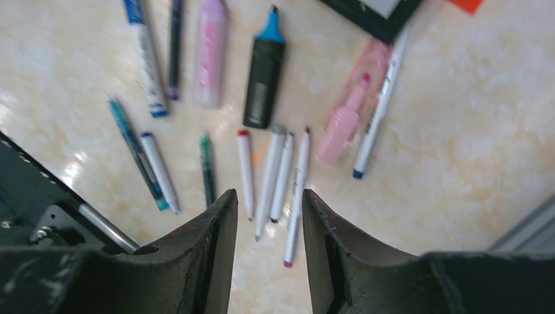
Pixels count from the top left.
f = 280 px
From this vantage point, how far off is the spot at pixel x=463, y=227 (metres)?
Roughly 0.246 metres.
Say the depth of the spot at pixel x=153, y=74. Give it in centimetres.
I'd say 24.9 centimetres.
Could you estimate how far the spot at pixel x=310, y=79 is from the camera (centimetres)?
It's roughly 24.1 centimetres from the lens.
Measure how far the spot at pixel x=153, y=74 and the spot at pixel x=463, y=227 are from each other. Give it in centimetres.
I'd say 30.5 centimetres.
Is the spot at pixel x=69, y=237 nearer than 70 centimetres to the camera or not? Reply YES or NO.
YES
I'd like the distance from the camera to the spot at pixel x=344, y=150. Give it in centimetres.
It's about 24.8 centimetres away.
